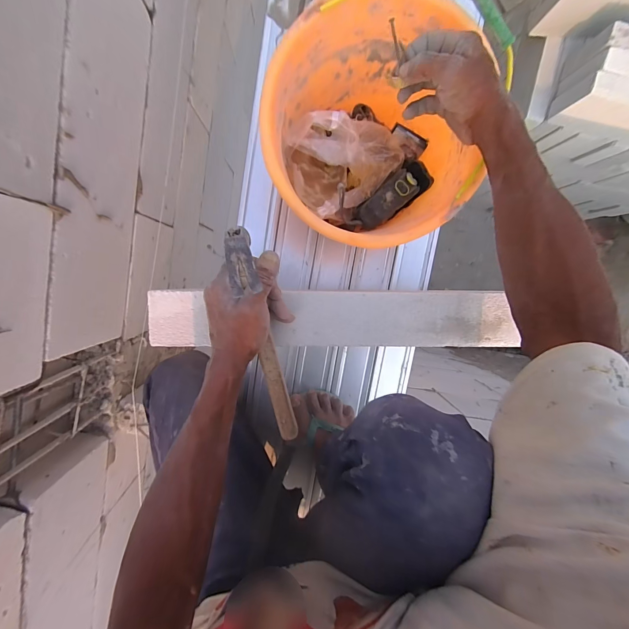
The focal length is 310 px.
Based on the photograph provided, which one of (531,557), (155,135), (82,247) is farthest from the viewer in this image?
(155,135)

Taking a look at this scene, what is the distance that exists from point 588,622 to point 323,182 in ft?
1.69

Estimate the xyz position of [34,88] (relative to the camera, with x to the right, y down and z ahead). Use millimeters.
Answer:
(-323, -259, 359)

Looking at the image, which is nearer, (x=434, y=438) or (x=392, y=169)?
(x=434, y=438)

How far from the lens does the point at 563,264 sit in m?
0.29

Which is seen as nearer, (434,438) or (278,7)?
(434,438)

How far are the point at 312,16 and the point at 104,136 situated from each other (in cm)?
35.5

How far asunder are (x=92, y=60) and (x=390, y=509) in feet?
2.13

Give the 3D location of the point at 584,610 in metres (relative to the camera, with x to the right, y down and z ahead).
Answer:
(0.133, 0.146, 0.153)

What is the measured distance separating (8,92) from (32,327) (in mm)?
270

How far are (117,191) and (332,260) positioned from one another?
399mm

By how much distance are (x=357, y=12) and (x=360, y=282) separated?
0.38 m

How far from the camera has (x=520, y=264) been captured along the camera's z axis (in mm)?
324

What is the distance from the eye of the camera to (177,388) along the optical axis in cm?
51.6

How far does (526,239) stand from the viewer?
317 millimetres

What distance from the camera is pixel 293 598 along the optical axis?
0.981ft

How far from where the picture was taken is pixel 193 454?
1.018 feet

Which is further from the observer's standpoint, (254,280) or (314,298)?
(314,298)

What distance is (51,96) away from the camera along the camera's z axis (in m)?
0.38

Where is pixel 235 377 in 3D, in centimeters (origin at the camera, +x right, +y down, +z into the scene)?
(-8.8, 7.2, 34.7)

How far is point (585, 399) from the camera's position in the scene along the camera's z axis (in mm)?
224

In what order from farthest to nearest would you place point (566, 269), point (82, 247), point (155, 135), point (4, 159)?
point (155, 135)
point (82, 247)
point (4, 159)
point (566, 269)

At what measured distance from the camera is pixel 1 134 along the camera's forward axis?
33.1cm
